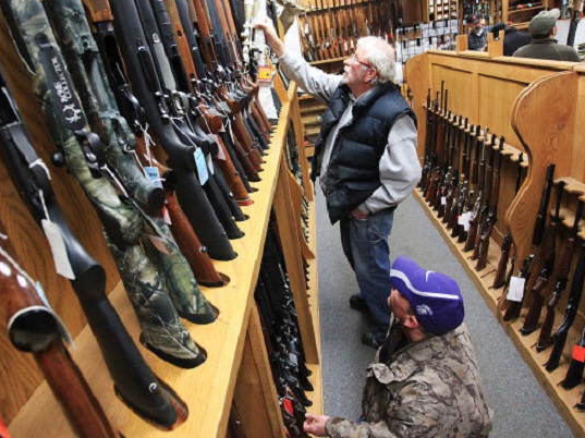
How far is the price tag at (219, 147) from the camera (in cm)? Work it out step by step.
Endpoints: (211, 133), (222, 160)
True span: about 6.9 cm
Apparent span = sqrt((222 - 211)^2 + (160 - 133)^2) = 29 px
Focal length: about 400 px
Depth = focal length * true span / apparent span = 400 * 6.9 / 29 = 95.2 cm
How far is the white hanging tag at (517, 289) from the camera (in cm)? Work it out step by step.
Endpoints: (519, 276), (513, 302)
True span: about 13.6 cm
Apparent span = sqrt((519 - 513)^2 + (302 - 276)^2) = 27 px
Depth = focal length * true span / apparent span = 400 * 13.6 / 27 = 201.5 cm
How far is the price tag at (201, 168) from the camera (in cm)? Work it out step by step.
Endpoints: (197, 147), (205, 184)
True span: about 7.1 cm
Apparent span = sqrt((205 - 197)^2 + (184 - 147)^2) = 38 px
Depth = focal length * true span / apparent span = 400 * 7.1 / 38 = 74.7 cm
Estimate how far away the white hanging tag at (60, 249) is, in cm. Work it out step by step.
Endpoints: (49, 219), (67, 279)
True span: about 6.4 cm
Apparent span = sqrt((67 - 49)^2 + (279 - 219)^2) = 63 px
Depth = focal length * true span / apparent span = 400 * 6.4 / 63 = 40.6 cm
